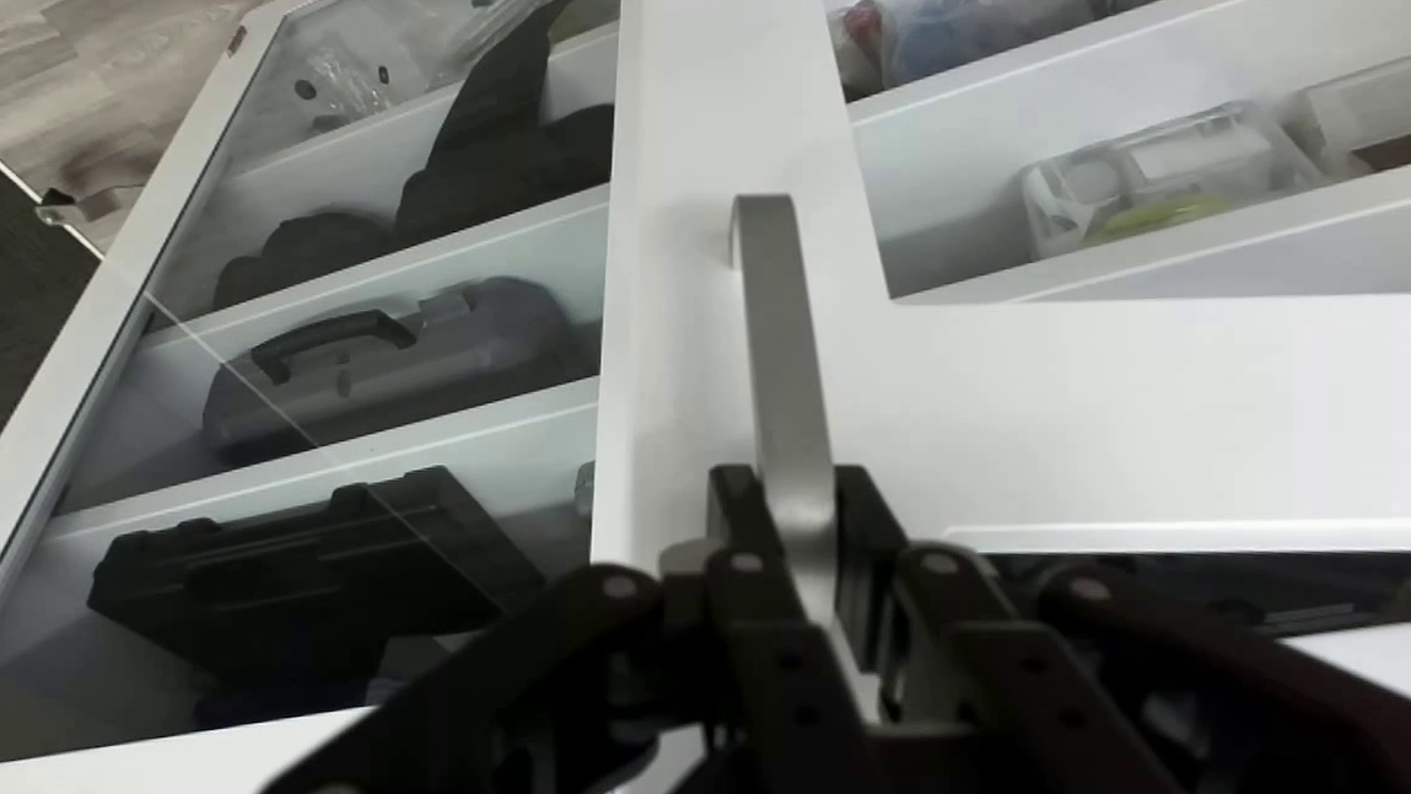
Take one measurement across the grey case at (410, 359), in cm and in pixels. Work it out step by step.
Physical size ≈ 34.8 cm
Opposite edges: (204, 413), (568, 319)
Size in the image = √((568 - 204)² + (413 - 319)²) = 376 px
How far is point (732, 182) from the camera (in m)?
0.247
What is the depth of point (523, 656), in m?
0.104
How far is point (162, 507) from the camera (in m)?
0.693
